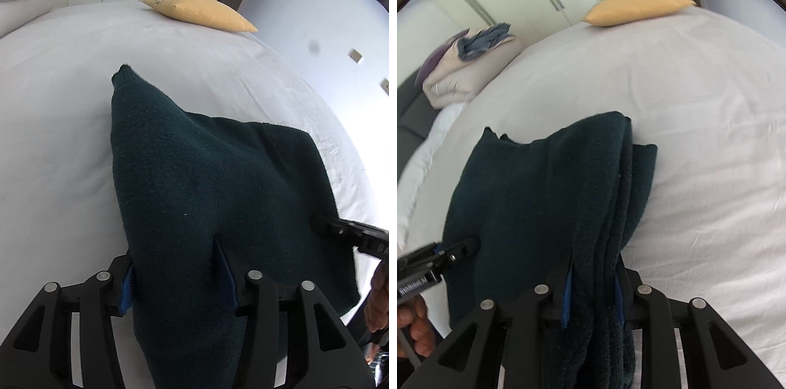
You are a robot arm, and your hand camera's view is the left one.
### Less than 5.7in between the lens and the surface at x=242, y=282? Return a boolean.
True

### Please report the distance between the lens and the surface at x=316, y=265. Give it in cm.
16.3cm

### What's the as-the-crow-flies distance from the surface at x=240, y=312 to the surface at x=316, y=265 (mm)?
158mm

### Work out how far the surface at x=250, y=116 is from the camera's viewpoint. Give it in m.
0.285m

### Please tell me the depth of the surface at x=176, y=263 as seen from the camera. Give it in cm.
10.5cm

